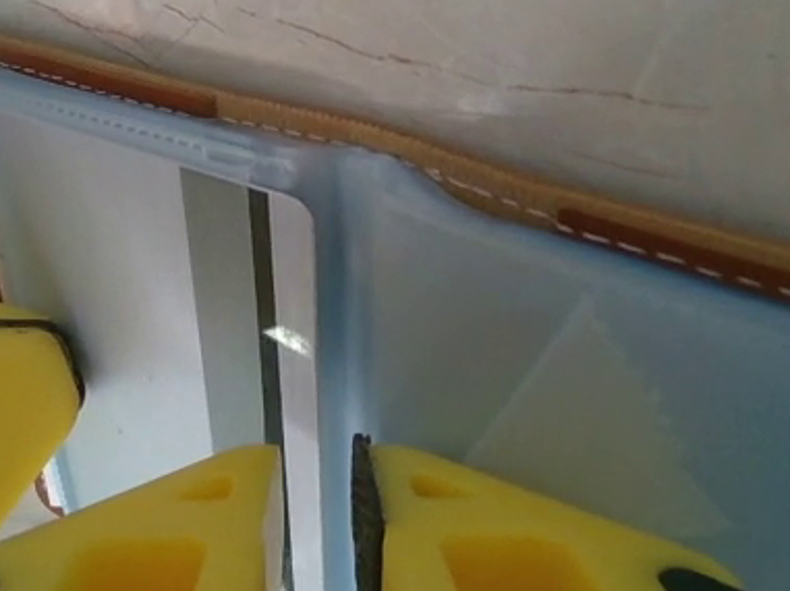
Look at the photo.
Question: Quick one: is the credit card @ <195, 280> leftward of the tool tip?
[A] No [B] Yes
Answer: B

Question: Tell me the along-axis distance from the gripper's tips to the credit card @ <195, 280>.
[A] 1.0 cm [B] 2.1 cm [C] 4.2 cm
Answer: B

